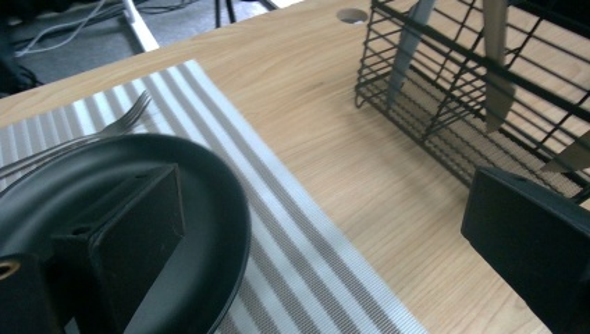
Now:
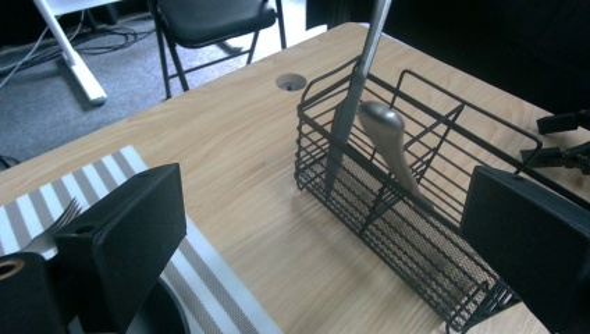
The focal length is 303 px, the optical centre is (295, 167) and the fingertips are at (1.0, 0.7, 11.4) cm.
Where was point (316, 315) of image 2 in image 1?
[369, 214]
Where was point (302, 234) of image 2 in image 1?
[358, 145]
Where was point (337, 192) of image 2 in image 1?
[399, 105]
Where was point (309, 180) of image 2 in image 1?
[370, 95]
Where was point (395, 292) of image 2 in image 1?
[453, 205]
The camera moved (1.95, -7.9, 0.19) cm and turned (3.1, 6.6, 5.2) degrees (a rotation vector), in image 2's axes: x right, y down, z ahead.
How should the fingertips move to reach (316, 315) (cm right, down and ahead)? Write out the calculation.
Match in image 1: (369, 214)
Lens distortion: small
With the camera's turn undone = (369, 214) rotated by (-3.1, -6.6, -5.2) degrees = (338, 224)
Shift in y = 224 - 315 = -91 px
Pixels from centre = 224 - 167 = 57 px
Depth = (focal length * move down - pixels from centre * move ahead) / shift = (303 * (-7.9) - 57 * 0.19) / (-91) = (-2393.7 - 10.83) / (-91) = -2404.53 / (-91) = 26.4 cm
Right of the camera = (x - centre x) * depth / focal length = (316 - 295) * 26.4 / 303 = 1.8 cm
Down from the camera = (y - centre y) * depth / focal length = (315 - 167) * 26.4 / 303 = 12.9 cm
Offset = (right, down, depth) - fingertips = (1.8, 12.9, 26.4) - (1.0, 0.7, 11.4) = (0.8, 12.2, 15.0) cm
Between the fingers? no
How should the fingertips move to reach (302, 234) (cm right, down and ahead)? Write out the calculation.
Match in image 1: (358, 145)
Lens distortion: small
With the camera's turn undone = (358, 145) rotated by (-3.1, -6.6, -5.2) degrees = (321, 158)
Shift in y = 158 - 234 = -76 px
Pixels from centre = 158 - 167 = -9 px
Depth = (focal length * move down - pixels from centre * move ahead) / shift = (303 * (-7.9) - (-9) * 0.19) / (-76) = (-2393.7 - (-1.71)) / (-76) = -2391.99 / (-76) = 31.5 cm
Right of the camera = (x - centre x) * depth / focal length = (302 - 295) * 31.5 / 303 = 0.7 cm
Down from the camera = (y - centre y) * depth / focal length = (234 - 167) * 31.5 / 303 = 7.0 cm
Offset = (right, down, depth) - fingertips = (0.7, 7.0, 31.5) - (1.0, 0.7, 11.4) = (-0.3, 6.3, 20.1) cm
Between the fingers? no
